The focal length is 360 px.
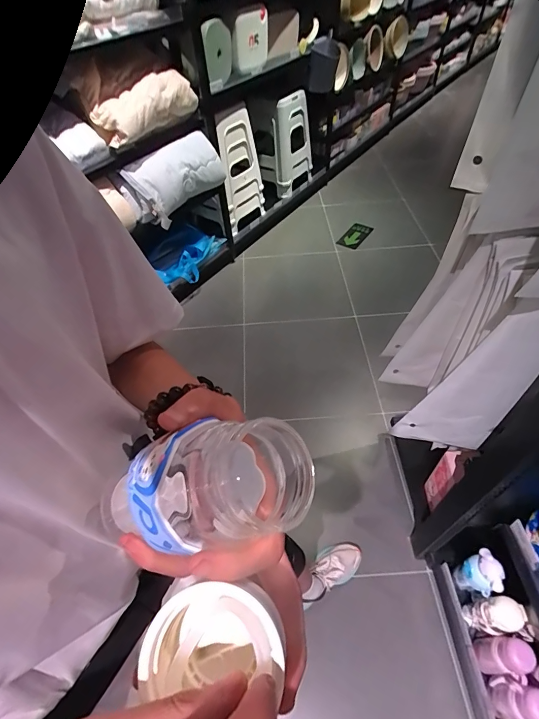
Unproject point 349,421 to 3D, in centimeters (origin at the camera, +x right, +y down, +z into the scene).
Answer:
(37.9, 29.2, 172.6)

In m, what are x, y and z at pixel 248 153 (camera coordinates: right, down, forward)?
(-0.118, -1.157, 2.050)

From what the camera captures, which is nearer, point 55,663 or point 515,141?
point 55,663

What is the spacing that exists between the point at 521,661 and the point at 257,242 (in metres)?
2.31

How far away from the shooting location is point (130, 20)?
1.37 meters

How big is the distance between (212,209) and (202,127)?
1.558 feet

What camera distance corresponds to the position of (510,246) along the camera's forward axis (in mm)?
620

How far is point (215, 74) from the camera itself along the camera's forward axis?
65.72 inches

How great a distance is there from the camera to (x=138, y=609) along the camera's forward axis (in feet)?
1.02

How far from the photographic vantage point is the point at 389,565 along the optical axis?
1201mm

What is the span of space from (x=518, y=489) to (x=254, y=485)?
894mm

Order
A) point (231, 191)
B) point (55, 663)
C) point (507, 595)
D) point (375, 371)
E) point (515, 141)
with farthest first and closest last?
1. point (231, 191)
2. point (375, 371)
3. point (507, 595)
4. point (515, 141)
5. point (55, 663)

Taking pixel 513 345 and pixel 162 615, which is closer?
pixel 162 615

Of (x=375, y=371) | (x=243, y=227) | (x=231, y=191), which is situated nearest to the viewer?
(x=375, y=371)

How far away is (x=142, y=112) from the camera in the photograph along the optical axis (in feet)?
4.66

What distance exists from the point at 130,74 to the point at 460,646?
2207 mm

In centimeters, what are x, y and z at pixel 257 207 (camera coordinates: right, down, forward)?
(-7.5, -94.8, 228.1)

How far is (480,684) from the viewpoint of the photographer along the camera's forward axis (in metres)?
0.92

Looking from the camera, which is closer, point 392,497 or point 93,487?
point 93,487

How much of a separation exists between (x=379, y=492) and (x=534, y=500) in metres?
0.59

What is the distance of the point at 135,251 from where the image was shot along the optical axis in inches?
12.92

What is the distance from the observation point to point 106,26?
4.292 feet

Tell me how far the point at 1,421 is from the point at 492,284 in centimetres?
71.3
